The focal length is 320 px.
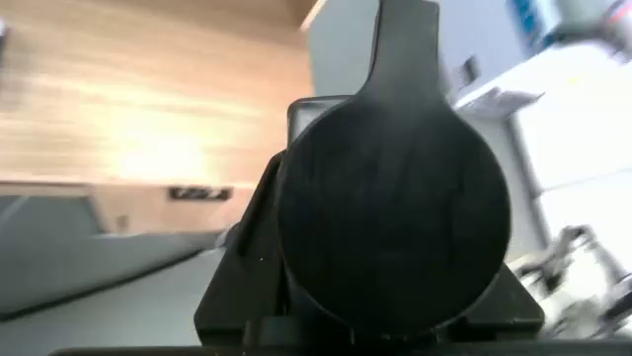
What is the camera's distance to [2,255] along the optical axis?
2.644ft

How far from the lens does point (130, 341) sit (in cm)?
97.2

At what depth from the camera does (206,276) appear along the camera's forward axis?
43.43 inches

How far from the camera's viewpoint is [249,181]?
0.537 metres

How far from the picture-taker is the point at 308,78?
0.664m

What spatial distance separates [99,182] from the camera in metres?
0.416
